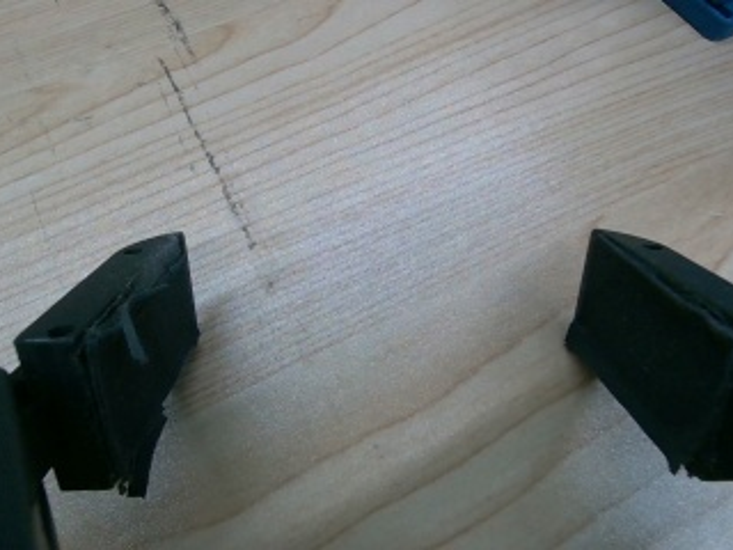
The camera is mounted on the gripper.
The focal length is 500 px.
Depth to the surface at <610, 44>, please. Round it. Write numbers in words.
fourteen centimetres
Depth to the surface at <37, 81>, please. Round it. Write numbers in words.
thirteen centimetres
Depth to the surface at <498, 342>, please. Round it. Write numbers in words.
eleven centimetres
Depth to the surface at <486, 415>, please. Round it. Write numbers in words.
ten centimetres
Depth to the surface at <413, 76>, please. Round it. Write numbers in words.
fourteen centimetres
